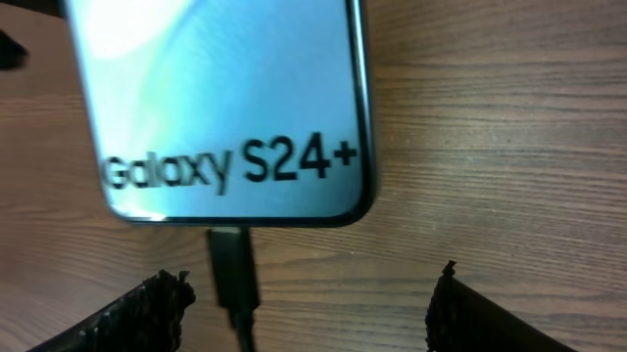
### How far is it from the fingertips to the phone?
approximately 5.9 cm

